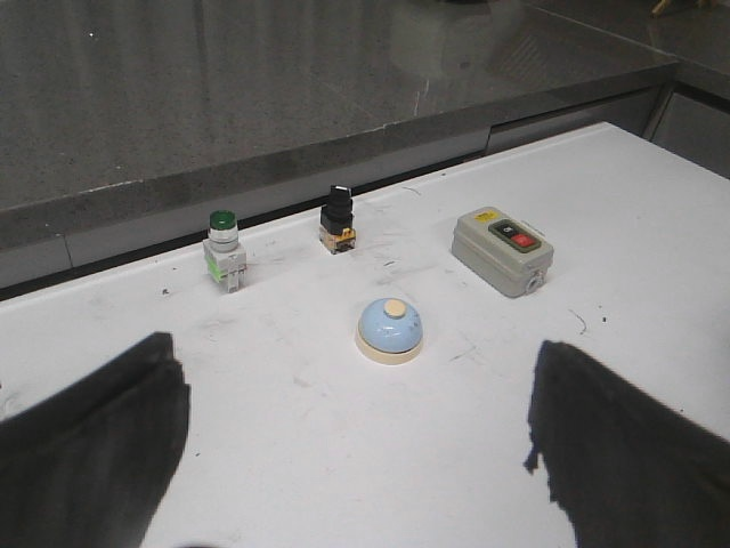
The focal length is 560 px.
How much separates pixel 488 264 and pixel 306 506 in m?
0.31

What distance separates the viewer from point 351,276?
1.961ft

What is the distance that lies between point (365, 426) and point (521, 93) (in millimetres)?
563

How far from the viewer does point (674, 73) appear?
39.96 inches

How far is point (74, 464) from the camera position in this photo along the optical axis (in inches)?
2.86

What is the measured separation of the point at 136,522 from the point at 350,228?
1.753 ft

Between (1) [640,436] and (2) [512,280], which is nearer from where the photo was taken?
(1) [640,436]

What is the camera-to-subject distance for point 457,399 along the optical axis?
1.585 feet

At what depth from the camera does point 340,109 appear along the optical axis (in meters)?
0.71

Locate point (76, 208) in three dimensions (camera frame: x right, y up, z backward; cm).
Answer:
(-26.2, 3.6, -51.0)

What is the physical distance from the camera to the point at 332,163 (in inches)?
26.02

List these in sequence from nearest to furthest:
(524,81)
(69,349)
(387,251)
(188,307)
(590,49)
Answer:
1. (69,349)
2. (188,307)
3. (387,251)
4. (524,81)
5. (590,49)

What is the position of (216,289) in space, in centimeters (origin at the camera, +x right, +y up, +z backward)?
(-15.0, -4.1, -56.1)

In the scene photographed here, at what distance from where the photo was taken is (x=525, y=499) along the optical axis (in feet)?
1.36

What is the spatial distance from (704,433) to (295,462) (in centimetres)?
38.5

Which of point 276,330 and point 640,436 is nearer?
point 640,436

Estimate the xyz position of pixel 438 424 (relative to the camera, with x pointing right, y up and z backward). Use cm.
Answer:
(6.0, -14.4, -46.0)

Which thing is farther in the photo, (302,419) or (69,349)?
(69,349)

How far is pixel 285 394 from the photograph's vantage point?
46.9 centimetres

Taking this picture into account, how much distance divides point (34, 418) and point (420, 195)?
2.250 ft

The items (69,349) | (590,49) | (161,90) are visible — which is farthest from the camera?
(590,49)

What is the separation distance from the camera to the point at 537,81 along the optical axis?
0.86m

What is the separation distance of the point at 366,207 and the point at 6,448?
647mm
